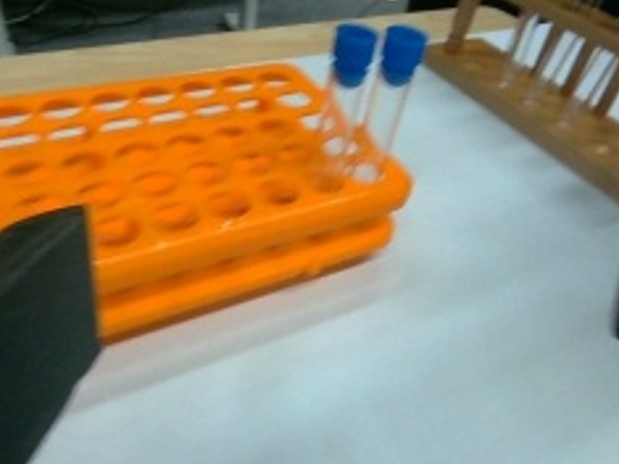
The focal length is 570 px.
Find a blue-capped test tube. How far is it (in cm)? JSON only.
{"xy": [406, 40], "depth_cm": 21.1}
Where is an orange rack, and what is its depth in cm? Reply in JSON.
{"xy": [188, 156], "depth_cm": 25.1}
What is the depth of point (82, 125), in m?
0.26
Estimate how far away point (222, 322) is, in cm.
24.5
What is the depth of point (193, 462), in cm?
19.7
